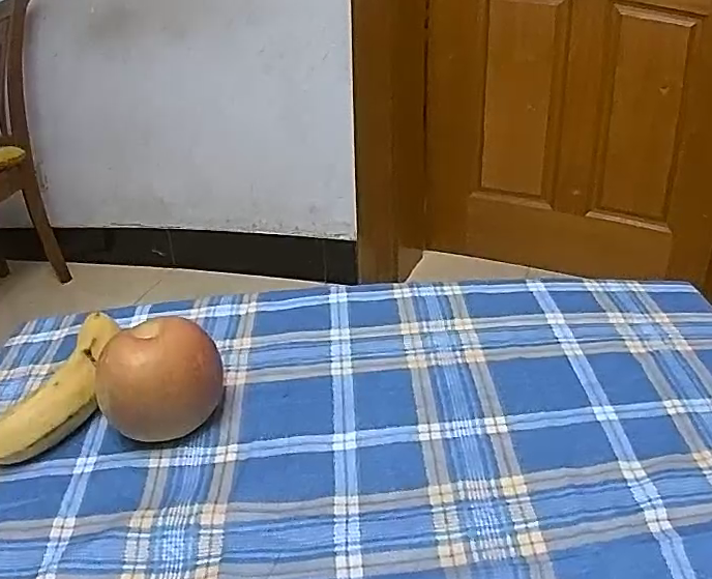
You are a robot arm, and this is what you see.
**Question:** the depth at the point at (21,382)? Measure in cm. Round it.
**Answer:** approximately 40 centimeters

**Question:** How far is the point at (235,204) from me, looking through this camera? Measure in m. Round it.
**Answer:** approximately 1.66 meters

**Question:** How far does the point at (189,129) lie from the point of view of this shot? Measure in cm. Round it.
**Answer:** approximately 160 centimeters

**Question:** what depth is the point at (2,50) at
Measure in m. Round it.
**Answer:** approximately 1.53 meters

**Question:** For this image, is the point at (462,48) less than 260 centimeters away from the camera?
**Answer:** yep

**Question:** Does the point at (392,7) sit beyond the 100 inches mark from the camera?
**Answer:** nope

